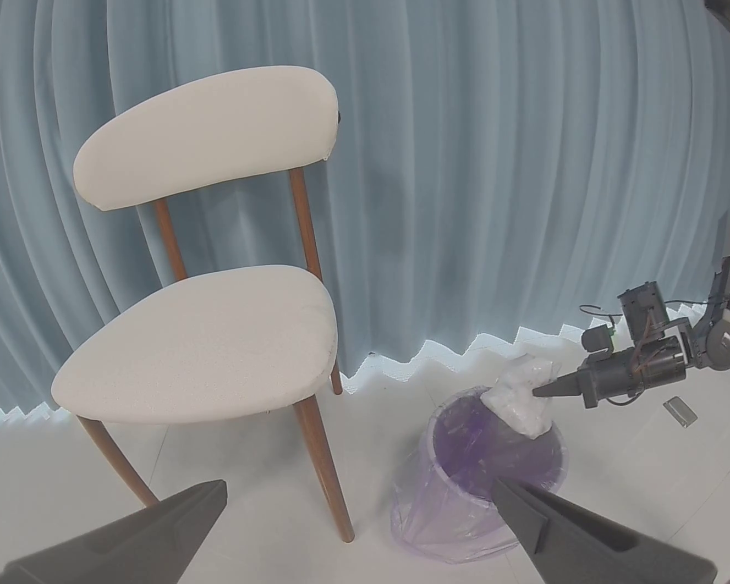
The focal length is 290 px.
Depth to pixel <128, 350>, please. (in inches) Looks like 12.1 in.
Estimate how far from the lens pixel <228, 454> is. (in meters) The camera is 0.667 m from pixel <228, 454>.
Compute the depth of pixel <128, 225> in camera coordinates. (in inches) It's about 21.8 in away.
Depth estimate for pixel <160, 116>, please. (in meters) It's roughly 0.380 m from the lens.
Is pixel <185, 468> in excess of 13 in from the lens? yep
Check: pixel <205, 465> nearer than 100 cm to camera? yep
